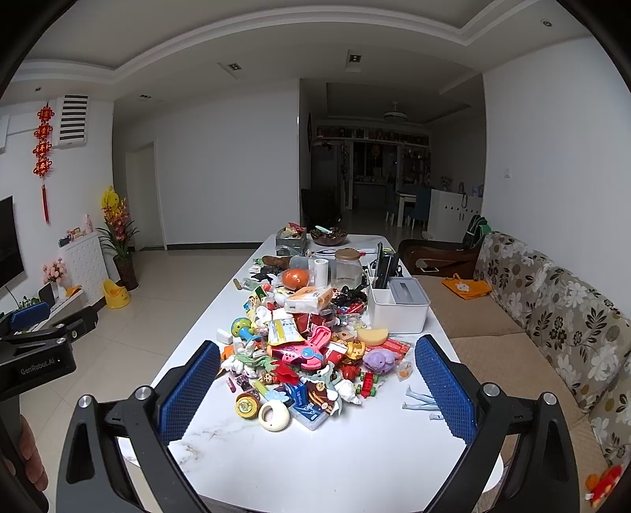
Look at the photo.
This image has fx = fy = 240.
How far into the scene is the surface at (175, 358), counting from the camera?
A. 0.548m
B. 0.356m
A
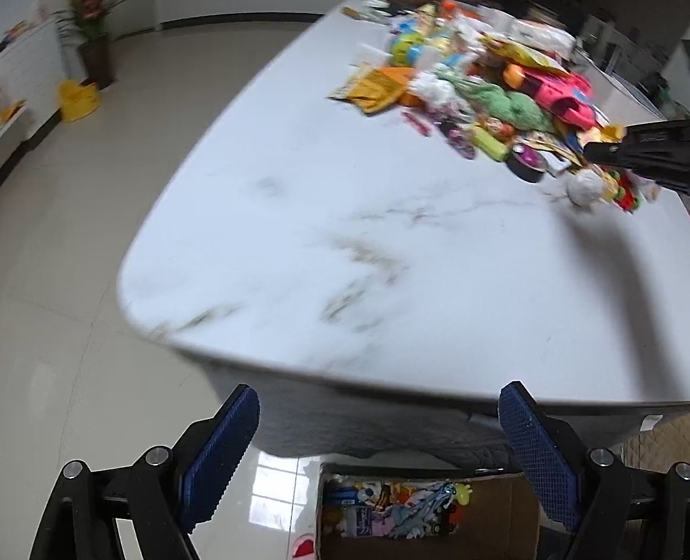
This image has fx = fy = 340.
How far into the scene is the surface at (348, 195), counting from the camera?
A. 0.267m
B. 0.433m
A
